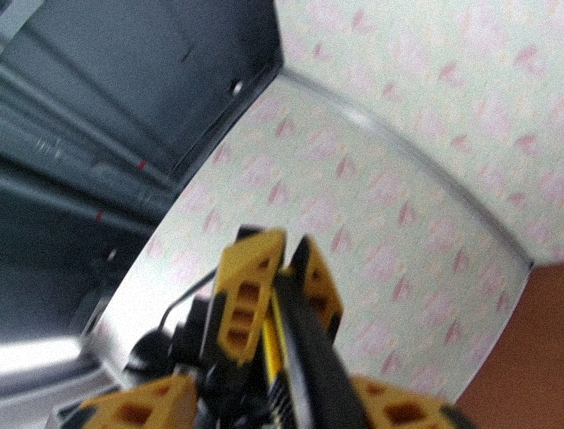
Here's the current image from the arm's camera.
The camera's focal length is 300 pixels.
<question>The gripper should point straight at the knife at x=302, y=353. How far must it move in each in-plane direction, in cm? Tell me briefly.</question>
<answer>0.6 cm right and 2.3 cm up should do it.</answer>
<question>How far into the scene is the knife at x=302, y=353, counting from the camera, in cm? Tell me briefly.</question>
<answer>Its depth is about 7.5 cm.</answer>
